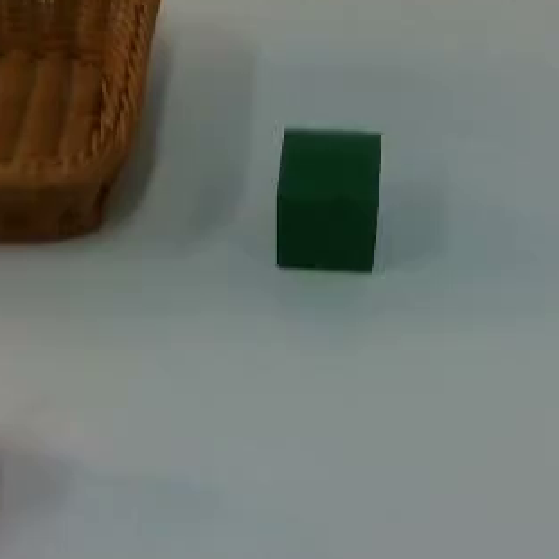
A gripper closing on the green block needs an opening of about 4.7 cm.
Taking its longest dimension, the green block measures about 6.6 cm.
